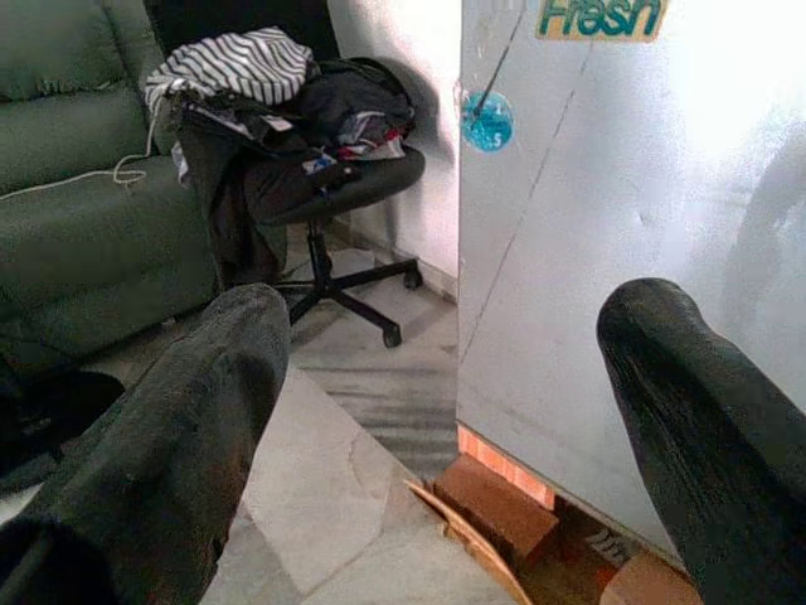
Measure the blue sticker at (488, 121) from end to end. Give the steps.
Real size ≈ 5.7 cm
Opposite edges: (488, 95), (488, 150)
Apparent size = 150 - 95 = 55 px
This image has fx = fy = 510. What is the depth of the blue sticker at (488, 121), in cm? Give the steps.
Distance = focal length × real size / apparent size = 510 × 5.7 / 55 = 52.9 cm
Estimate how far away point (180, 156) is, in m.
1.087
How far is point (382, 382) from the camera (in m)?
1.201
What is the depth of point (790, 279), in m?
0.403
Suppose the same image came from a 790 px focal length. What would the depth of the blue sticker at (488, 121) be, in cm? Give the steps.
Distance = focal length × real size / apparent size = 790 × 5.7 / 55 = 81.9 cm
